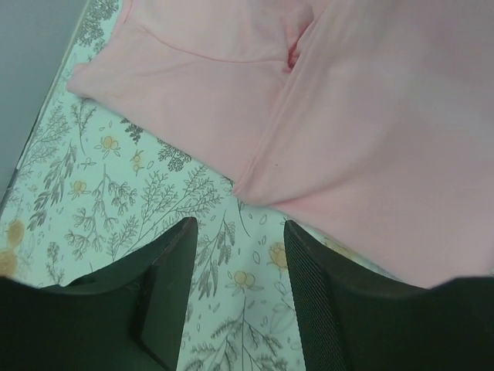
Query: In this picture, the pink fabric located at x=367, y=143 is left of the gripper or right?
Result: Right
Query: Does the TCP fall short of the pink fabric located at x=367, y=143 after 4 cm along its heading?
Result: Yes
